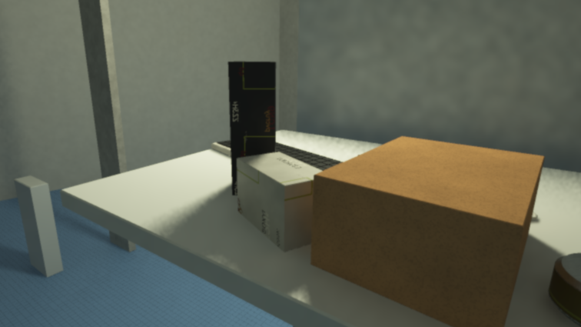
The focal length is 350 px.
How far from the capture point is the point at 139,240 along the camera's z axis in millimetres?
437

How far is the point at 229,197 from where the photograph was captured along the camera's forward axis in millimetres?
528

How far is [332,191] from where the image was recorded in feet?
1.062

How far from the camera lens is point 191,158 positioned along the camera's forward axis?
2.381 feet

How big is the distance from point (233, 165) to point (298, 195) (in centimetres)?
18.0

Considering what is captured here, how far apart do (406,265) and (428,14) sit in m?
0.741

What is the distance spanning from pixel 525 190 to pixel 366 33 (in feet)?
2.403

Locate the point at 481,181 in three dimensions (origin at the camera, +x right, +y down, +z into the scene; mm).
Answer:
(172, 16, 322)

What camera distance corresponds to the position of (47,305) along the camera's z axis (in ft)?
5.267

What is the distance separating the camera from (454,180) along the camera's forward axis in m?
0.323

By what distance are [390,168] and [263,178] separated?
0.139 meters

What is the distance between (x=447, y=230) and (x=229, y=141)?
1.989 ft

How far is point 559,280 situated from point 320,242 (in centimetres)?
20.1

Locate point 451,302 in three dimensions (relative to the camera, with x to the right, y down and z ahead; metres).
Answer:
(0.125, 0.108, 0.279)

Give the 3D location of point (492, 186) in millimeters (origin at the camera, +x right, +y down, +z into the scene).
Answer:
(174, 20, 309)

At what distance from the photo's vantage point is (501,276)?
0.252 meters

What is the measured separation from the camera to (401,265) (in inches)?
11.72

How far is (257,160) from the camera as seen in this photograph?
1.465 ft
